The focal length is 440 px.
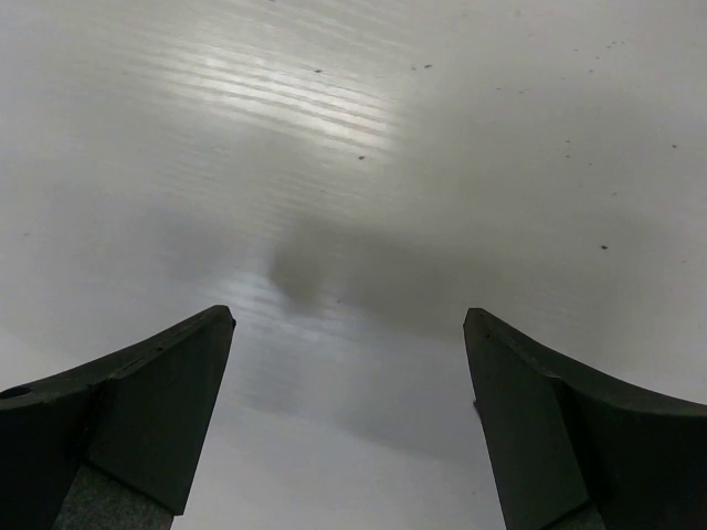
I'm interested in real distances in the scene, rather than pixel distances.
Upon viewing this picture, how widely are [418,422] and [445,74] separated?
13.4cm

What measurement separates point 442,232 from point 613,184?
0.059m

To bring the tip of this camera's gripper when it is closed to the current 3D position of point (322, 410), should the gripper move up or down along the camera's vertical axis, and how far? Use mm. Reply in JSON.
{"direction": "down", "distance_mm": 44}

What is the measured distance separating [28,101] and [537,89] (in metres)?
0.187

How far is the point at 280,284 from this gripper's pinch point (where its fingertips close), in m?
0.036

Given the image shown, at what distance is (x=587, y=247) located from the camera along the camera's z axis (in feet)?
0.497

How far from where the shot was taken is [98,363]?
94mm

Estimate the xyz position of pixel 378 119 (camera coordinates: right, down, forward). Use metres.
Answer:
(0.005, -0.049, 0.149)

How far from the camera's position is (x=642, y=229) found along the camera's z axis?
14.7 centimetres

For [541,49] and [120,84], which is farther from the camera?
[120,84]

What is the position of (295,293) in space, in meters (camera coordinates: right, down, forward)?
(-0.027, 0.012, 0.171)

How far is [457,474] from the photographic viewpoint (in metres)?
0.184

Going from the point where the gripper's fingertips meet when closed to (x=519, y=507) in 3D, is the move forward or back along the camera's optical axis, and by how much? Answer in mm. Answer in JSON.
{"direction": "back", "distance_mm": 51}

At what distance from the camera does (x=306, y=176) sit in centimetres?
15.8

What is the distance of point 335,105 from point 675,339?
5.84 inches

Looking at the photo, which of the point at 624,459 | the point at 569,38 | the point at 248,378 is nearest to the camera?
the point at 624,459

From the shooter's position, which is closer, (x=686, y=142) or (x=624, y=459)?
(x=624, y=459)

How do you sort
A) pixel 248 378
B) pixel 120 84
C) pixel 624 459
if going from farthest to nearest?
pixel 248 378 > pixel 120 84 > pixel 624 459

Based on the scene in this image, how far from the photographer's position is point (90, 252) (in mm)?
179

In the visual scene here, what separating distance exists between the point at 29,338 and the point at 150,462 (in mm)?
145

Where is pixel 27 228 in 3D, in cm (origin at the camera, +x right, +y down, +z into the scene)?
(-14.1, -1.4, 18.0)

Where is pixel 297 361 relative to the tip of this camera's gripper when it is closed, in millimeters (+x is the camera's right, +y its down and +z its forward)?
(-21, 22, 30)

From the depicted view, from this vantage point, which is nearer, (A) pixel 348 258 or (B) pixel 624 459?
(B) pixel 624 459

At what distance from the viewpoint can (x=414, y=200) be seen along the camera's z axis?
15.5 cm

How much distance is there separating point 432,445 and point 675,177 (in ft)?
0.442

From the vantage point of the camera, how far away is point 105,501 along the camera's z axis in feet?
0.262

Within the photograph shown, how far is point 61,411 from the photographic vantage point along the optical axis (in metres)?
0.068
